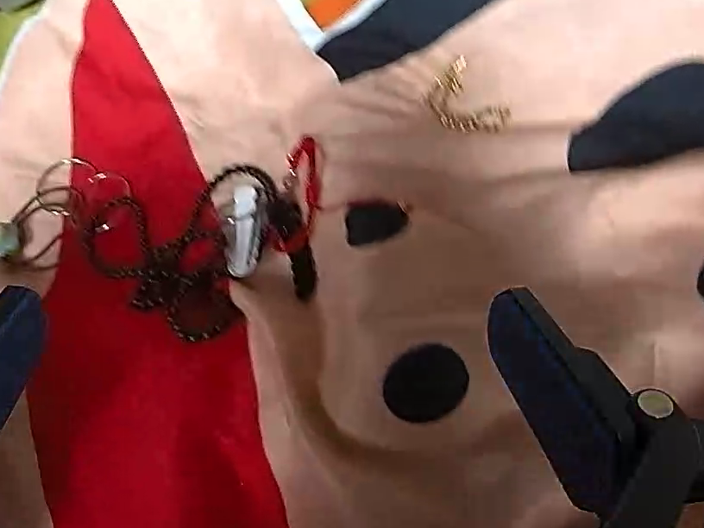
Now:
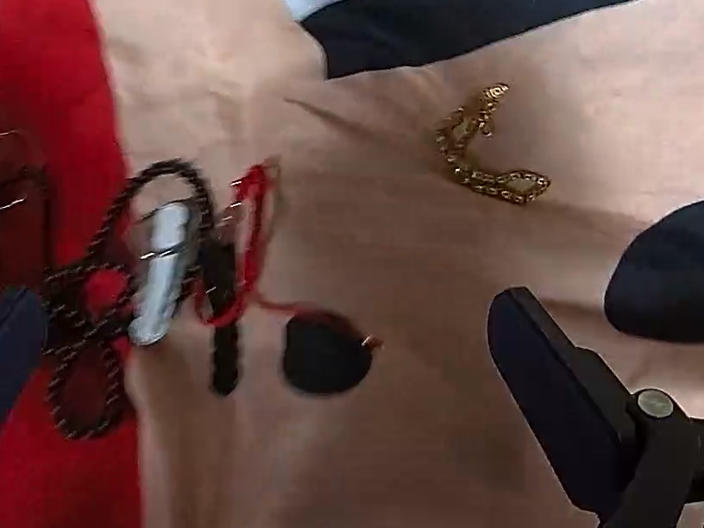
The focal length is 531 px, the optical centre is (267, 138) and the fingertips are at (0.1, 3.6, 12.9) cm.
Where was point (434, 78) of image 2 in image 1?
[413, 65]
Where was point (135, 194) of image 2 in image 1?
[213, 192]
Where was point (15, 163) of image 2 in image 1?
[105, 197]
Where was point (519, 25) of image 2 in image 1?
[463, 16]
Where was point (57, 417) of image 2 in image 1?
[176, 336]
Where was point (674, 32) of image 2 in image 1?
out of view
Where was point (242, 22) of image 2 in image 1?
[272, 61]
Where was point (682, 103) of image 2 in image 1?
[589, 32]
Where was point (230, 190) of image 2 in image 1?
[287, 166]
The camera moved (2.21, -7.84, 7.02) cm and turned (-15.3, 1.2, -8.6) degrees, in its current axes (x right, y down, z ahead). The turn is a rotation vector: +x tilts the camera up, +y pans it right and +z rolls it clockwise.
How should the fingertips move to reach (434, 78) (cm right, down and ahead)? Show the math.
Match in image 1: (413, 65)
Lens distortion: small
With the camera's turn undone = (413, 65) rotated by (15.3, -1.2, 8.6) degrees = (432, -63)
Shift in y = -63 − 78 = -141 px
Pixels from centre = -63 − 138 = -201 px
Depth = (focal length × move down − pixels from centre × move ahead) ÷ shift = (531 × (-7.84) − (-201) × 7.02) ÷ (-141) = (-4163.04 − (-1411.02)) ÷ (-141) = -2752.02 ÷ (-141) = 19.5 cm
Right of the camera ≈ 6.4 cm
Down from the camera ≈ -2.3 cm
From the fingertips = (right, down, depth) − fingertips = (6.4, -2.3, 19.5) − (0.1, 3.6, 12.9) = (6.3, -5.9, 6.6) cm
Would the fingertips close on that exact spot? no
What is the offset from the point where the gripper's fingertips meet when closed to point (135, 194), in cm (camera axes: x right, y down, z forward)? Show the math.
Match in image 1: (213, 192)
Lens distortion: small
With the camera's turn undone = (213, 192) rotated by (15.3, -1.2, 8.6) degrees = (204, 40)
Shift in y = 40 − 194 = -154 px
Pixels from centre = 40 − 138 = -98 px
Depth = (focal length × move down − pixels from centre × move ahead) ÷ shift = (531 × (-7.84) − (-98) × 7.02) ÷ (-154) = (-4163.04 − (-687.96)) ÷ (-154) = -3475.08 ÷ (-154) = 22.6 cm
Right of the camera = (x − centre x) × depth ÷ focal length = (135 − 267) × 22.6 ÷ 531 = -5.6 cm
Down from the camera = (y − centre y) × depth ÷ focal length = (194 − 138) × 22.6 ÷ 531 = 2.4 cm
From the fingertips = (right, down, depth) − fingertips = (-5.6, 2.4, 22.6) − (0.1, 3.6, 12.9) = (-5.7, -1.2, 9.7) cm
Would the fingertips close on that exact spot? no
